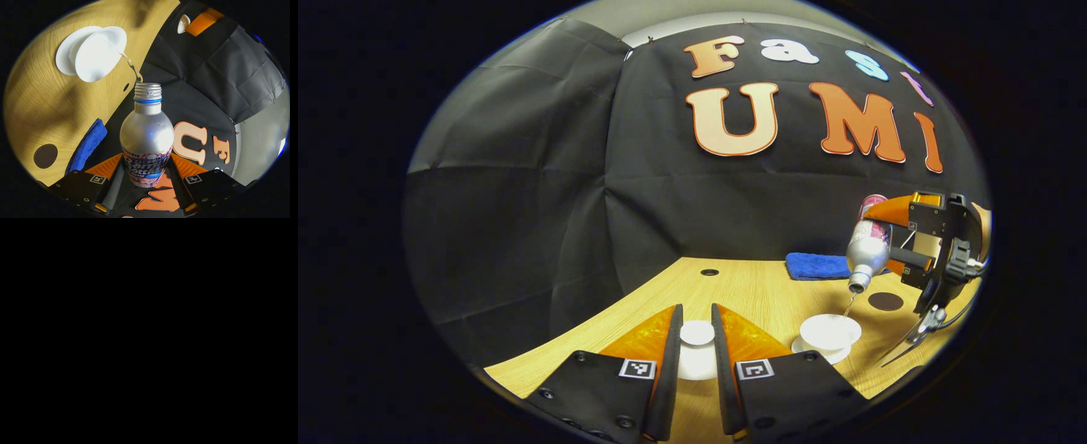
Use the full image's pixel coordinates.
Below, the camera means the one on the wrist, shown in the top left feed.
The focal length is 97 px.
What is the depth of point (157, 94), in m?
0.087
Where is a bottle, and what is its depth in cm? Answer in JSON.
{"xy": [147, 139], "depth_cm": 8.3}
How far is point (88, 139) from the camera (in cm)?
30.9
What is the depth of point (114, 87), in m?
0.369
